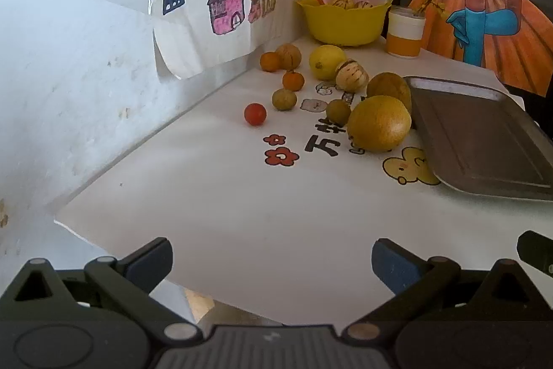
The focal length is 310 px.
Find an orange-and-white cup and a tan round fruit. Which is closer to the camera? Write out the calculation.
Orange-and-white cup: at (406, 25), depth ≈ 56.0 cm
Tan round fruit: at (380, 122), depth ≈ 26.4 cm
Depths: 26.4 < 56.0
Closer to the camera: tan round fruit
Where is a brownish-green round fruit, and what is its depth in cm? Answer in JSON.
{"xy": [284, 99], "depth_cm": 35.3}
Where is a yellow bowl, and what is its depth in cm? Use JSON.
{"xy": [333, 25], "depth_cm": 58.4}
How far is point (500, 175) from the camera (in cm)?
26.3
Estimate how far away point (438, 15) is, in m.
0.804
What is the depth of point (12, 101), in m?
0.155
